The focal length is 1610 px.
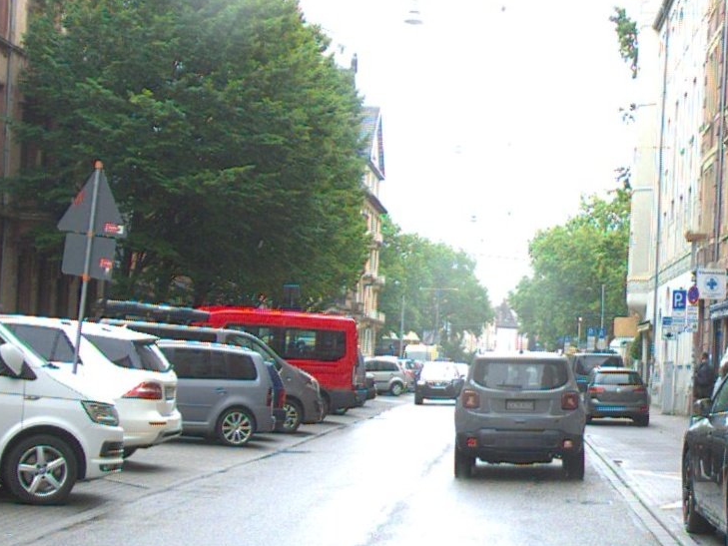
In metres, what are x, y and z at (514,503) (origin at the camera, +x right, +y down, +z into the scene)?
(1.64, 2.41, 17.48)

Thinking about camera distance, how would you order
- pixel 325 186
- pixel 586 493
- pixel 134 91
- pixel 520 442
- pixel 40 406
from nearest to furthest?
pixel 40 406 → pixel 586 493 → pixel 520 442 → pixel 134 91 → pixel 325 186

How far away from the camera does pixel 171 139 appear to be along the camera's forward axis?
40.5 metres

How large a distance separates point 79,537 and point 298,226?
104 ft

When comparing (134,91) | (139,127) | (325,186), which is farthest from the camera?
(325,186)

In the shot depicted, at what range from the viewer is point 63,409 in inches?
640

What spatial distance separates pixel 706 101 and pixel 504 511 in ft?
115

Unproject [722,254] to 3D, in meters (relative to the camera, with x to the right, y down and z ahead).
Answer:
(10.13, -0.54, 44.98)

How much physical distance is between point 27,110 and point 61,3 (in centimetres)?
625

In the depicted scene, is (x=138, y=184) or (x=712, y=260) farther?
(x=712, y=260)

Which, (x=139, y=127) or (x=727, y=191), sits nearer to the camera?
(x=139, y=127)

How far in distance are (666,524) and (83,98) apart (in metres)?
29.2

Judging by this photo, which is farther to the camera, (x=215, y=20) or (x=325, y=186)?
(x=325, y=186)

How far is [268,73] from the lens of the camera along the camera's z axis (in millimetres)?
42381

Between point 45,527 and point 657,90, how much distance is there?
58789 millimetres

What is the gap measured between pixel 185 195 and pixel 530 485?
22316mm

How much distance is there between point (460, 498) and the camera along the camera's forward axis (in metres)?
18.0

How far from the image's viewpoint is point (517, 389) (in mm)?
21017

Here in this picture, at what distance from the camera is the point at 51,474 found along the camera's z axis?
53.3 ft

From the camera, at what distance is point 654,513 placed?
1660cm

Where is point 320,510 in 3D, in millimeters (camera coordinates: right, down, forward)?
(-436, 2271, 16239)

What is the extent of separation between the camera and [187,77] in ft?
133

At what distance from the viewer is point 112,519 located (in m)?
15.3
